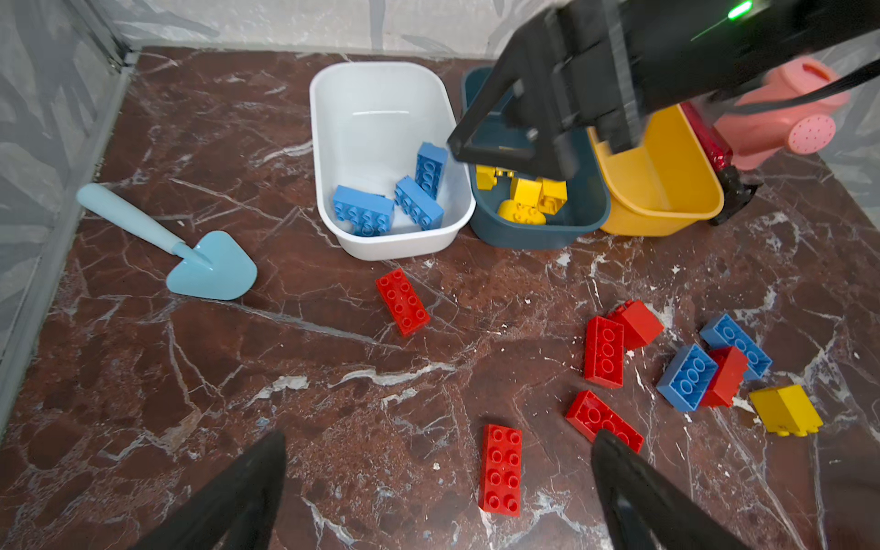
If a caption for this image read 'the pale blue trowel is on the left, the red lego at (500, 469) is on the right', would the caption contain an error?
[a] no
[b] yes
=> a
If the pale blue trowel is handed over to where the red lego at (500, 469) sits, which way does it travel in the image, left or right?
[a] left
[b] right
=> b
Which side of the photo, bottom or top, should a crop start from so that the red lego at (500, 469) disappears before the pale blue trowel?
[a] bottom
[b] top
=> a
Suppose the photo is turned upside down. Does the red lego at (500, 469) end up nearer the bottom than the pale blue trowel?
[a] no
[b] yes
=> a
